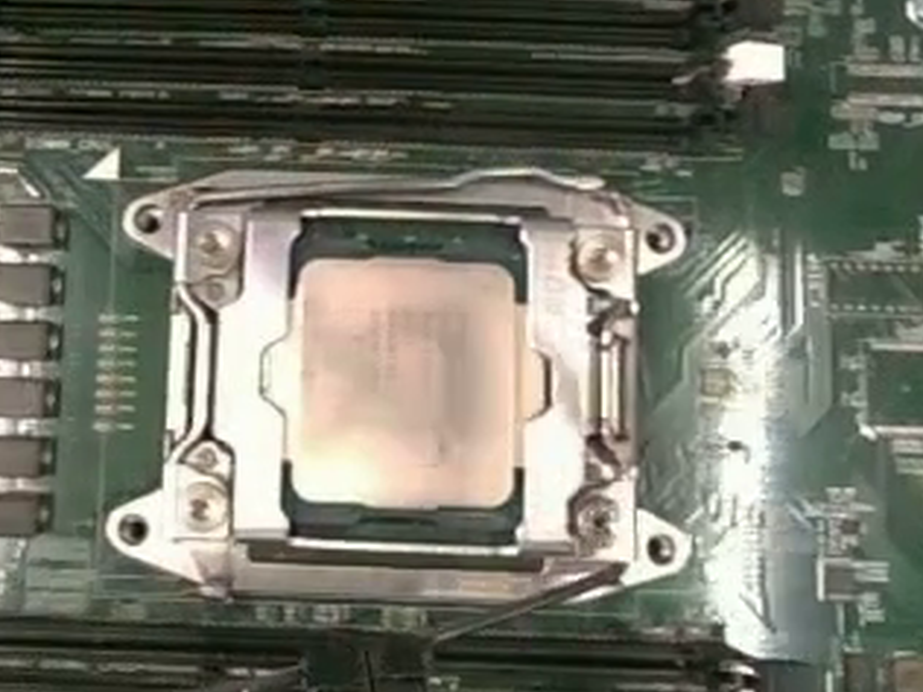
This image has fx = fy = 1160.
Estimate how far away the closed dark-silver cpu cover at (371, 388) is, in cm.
20.6
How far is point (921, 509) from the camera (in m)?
0.207
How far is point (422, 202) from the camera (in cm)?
21.1
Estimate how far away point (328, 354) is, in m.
0.204
